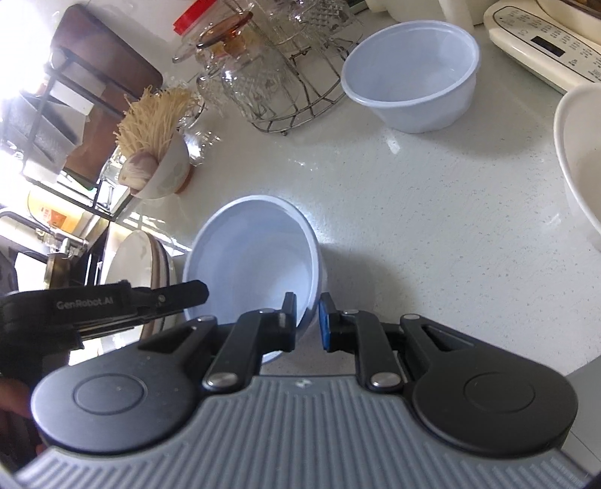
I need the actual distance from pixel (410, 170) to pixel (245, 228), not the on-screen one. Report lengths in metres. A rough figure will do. Around 0.13 m
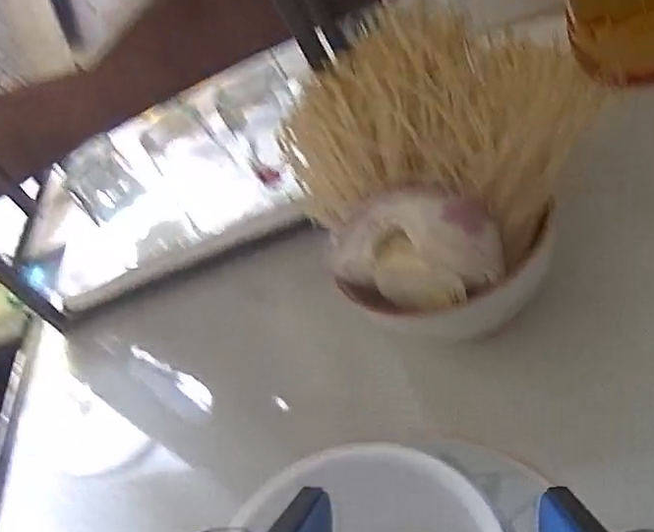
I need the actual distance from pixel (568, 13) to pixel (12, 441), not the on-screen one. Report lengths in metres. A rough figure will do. Around 0.51 m
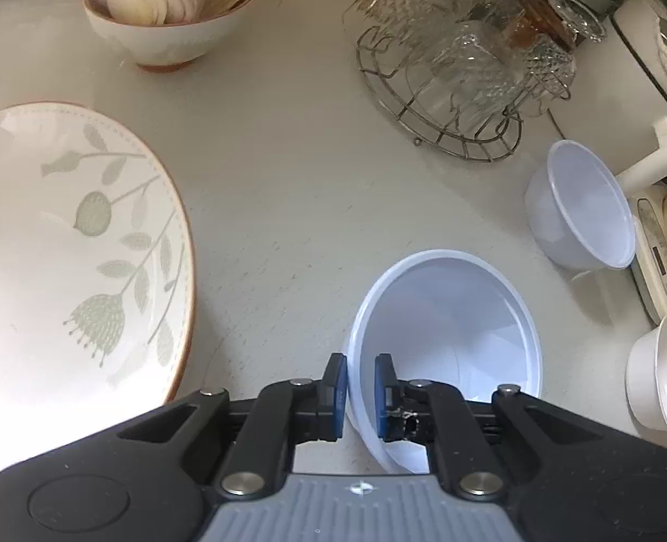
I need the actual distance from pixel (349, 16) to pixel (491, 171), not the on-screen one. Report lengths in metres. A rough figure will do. Around 0.20 m
